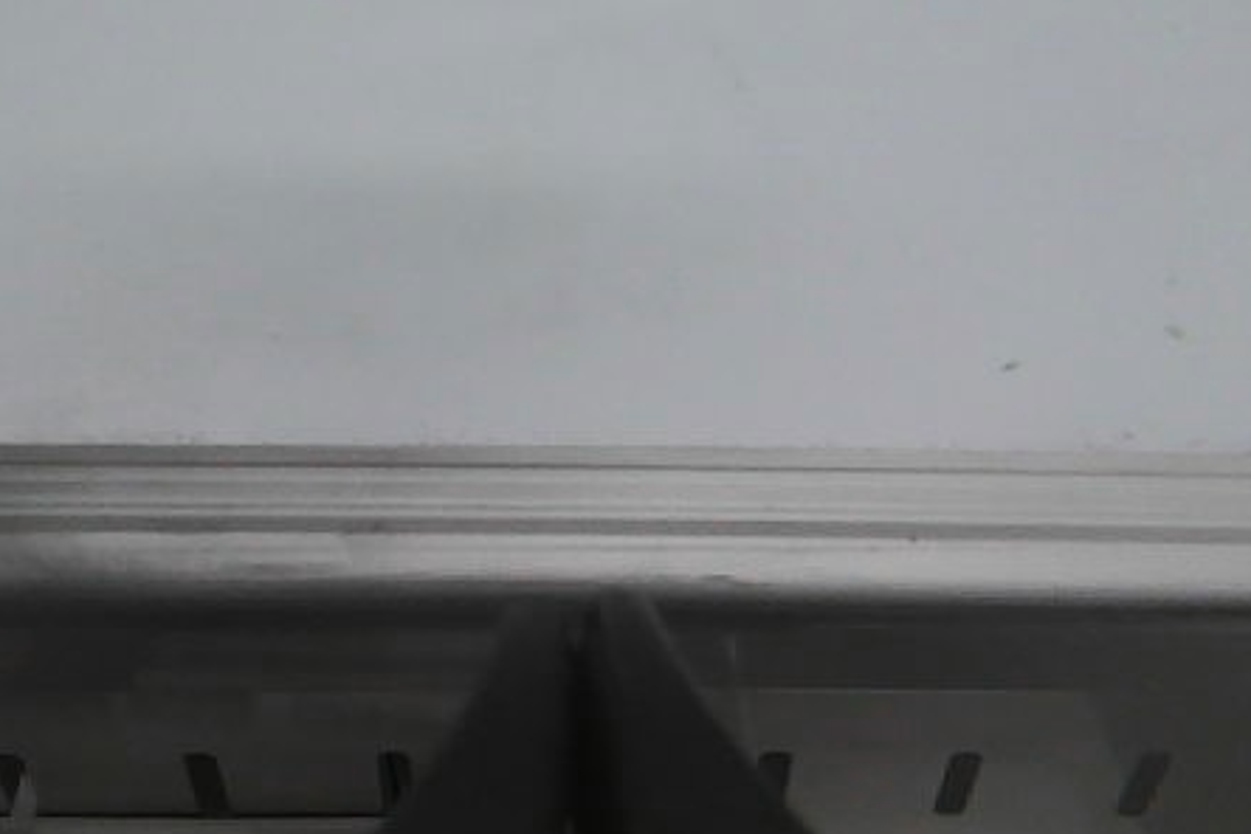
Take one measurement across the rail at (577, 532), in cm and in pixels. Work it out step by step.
Actual span ≈ 2.0 cm
Endpoints: (577, 590), (578, 452)
Span in the image = sqrt((578 - 577)^2 + (590 - 452)^2) = 138 px
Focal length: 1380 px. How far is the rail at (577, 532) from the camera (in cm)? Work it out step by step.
Distance = focal length * actual span / span in the image = 1380 * 2.0 / 138 = 20.0 cm
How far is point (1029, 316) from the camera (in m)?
0.197
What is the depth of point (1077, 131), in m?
0.199
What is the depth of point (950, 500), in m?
0.196
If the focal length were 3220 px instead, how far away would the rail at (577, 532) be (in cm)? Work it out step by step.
Distance = focal length * actual span / span in the image = 3220 * 2.0 / 138 = 46.7 cm
